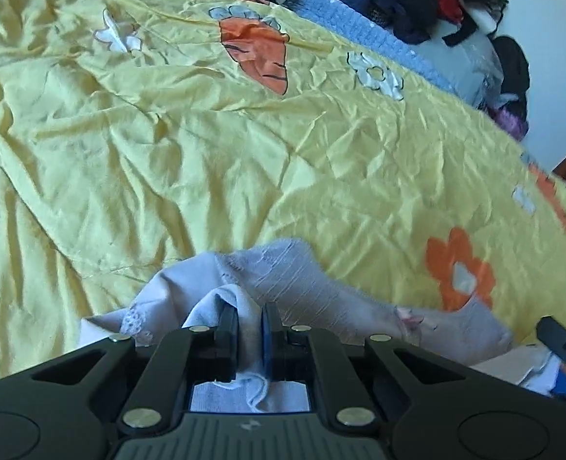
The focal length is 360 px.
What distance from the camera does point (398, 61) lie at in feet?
1.744

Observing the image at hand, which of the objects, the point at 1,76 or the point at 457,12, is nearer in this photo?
the point at 1,76

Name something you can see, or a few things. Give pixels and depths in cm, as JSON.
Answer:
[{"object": "yellow bedspread", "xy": [156, 134], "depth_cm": 23.8}, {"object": "pale garment", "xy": [302, 285], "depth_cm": 21.5}]

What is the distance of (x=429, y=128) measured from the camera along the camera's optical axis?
436 millimetres

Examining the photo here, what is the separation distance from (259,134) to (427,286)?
0.180 m

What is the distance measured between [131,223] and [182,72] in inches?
6.19

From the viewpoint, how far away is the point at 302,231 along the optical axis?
0.249m

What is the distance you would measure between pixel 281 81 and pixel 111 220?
9.28 inches

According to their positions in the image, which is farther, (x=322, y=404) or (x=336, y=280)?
(x=336, y=280)

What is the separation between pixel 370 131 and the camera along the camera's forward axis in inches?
14.22

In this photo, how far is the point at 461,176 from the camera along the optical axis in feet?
1.309

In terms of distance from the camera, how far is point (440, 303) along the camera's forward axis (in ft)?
0.878

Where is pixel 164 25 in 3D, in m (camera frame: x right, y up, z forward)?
(-0.122, 0.217, 0.327)

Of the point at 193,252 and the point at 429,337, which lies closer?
the point at 193,252

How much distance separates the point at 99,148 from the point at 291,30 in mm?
331

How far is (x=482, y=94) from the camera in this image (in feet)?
4.346

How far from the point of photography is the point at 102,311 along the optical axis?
0.545 feet

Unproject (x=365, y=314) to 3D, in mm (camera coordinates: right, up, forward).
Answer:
(53, -53, 222)
